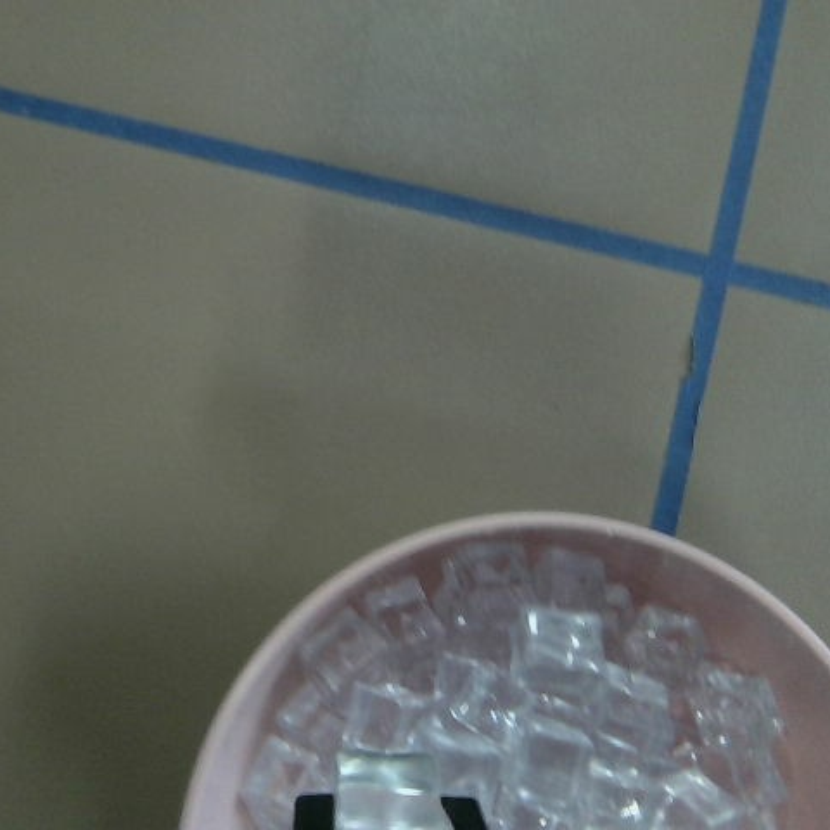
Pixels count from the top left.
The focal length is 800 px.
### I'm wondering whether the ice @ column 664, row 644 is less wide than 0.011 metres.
No

